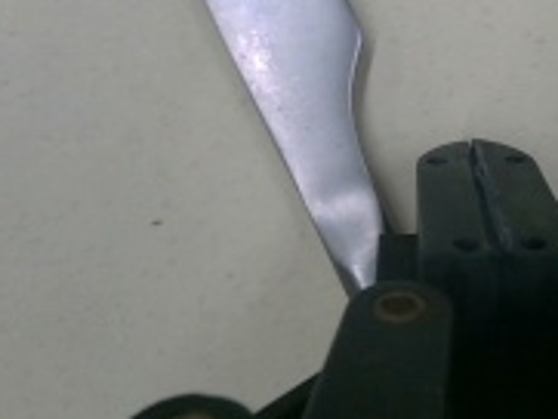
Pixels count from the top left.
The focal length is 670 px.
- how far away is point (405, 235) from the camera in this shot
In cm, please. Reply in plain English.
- Looks like 9.0 cm.
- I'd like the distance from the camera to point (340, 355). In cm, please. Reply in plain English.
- I'd say 6.4 cm.
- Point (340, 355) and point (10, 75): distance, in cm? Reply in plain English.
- Roughly 9.3 cm.
